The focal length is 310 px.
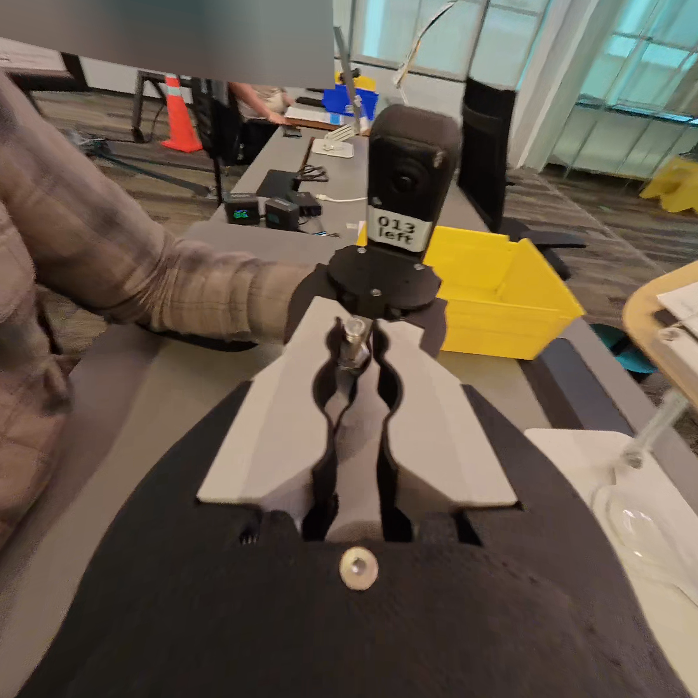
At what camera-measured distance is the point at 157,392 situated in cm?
35.8

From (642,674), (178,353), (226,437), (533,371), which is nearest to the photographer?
(642,674)

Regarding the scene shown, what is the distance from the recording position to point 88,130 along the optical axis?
3175mm

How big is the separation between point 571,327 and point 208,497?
65.0 centimetres

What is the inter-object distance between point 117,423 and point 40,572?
0.416 feet

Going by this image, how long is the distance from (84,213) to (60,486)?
236 millimetres

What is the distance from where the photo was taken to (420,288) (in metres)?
0.196

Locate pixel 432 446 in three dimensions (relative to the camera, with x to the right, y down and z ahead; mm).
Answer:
(20, 24, 74)

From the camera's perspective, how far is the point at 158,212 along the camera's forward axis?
7.287 ft

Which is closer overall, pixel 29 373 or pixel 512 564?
pixel 512 564

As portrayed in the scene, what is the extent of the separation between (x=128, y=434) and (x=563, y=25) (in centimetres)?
581.8

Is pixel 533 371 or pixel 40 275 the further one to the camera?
pixel 533 371

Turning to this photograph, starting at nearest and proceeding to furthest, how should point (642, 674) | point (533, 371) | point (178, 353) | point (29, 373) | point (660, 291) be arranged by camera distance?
point (642, 674) → point (29, 373) → point (660, 291) → point (178, 353) → point (533, 371)

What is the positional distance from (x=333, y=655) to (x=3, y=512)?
29.0 centimetres

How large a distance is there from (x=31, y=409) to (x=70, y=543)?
0.359 ft

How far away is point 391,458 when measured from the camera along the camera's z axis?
7.1 centimetres

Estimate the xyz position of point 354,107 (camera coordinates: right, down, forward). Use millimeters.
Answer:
(24, -871, 1147)

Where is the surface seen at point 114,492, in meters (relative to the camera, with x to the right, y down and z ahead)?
(-0.206, 0.128, 0.280)

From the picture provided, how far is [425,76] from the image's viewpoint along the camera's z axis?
160.23 inches

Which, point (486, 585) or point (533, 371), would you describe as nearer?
point (486, 585)

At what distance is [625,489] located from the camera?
0.327 metres

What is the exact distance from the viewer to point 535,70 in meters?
4.002

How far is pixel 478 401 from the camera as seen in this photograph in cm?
8.7
